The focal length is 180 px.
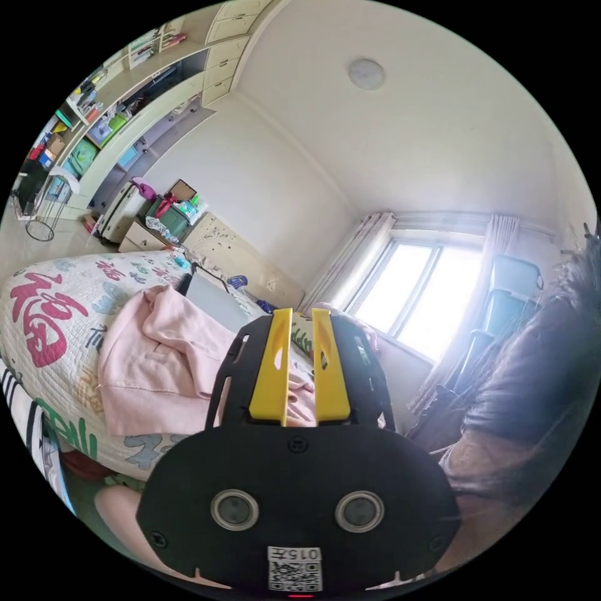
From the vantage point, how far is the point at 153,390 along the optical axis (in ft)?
0.75

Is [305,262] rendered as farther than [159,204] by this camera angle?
Yes

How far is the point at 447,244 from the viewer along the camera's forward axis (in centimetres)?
204.2

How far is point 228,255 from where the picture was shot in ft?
8.18

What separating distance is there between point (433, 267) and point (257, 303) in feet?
8.76

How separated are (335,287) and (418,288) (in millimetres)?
1258

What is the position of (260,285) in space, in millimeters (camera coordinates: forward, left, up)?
(2892, 696, 357)

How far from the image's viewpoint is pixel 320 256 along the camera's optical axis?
337.5 centimetres

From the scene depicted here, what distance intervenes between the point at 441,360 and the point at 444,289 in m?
1.10

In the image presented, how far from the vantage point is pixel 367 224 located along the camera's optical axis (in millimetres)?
2970

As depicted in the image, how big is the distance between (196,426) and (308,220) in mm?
3317

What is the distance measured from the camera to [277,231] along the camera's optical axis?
2.82 m

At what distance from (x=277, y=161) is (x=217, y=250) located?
1827 millimetres

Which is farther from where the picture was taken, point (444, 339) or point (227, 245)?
point (227, 245)

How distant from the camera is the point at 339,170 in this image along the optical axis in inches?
102.04

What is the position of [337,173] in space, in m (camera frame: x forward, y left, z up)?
(2.678, -0.647, 2.483)

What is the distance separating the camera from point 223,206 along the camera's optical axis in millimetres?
2276

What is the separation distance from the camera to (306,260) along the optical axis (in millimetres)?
3262

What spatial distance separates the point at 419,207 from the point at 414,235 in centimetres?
50.7

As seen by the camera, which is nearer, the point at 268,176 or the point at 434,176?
the point at 434,176

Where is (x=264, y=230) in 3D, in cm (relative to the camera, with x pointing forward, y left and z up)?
(271.1, 62.3, 127.0)
